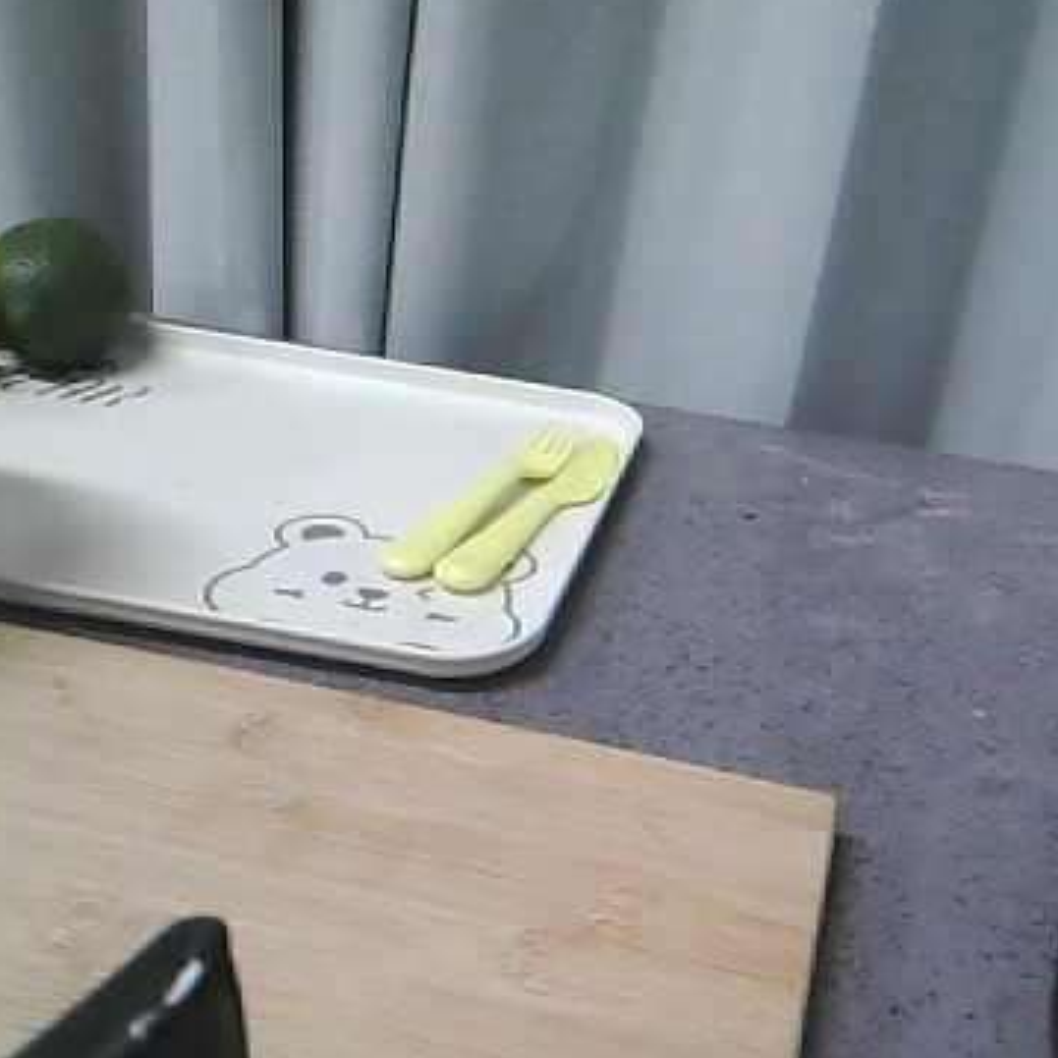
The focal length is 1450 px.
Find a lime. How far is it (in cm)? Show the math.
Location: (57, 287)
Edges: (54, 219), (54, 369)
Apparent size = 369 − 219 = 150 px
True size ≈ 6.9 cm
Distance from the camera = focal length × true size ÷ apparent size = 1450 × 6.9 ÷ 150 = 66.7 cm
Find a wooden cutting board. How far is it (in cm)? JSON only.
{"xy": [529, 950], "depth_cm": 35.8}
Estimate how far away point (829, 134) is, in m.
0.690
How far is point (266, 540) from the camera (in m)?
0.566
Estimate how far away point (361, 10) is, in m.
0.692
